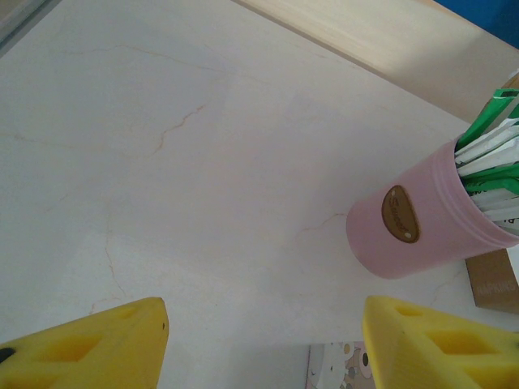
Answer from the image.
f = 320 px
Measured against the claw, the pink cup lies right.
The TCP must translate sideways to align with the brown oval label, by 13.0cm to the right.
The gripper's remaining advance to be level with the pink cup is 17.8cm.
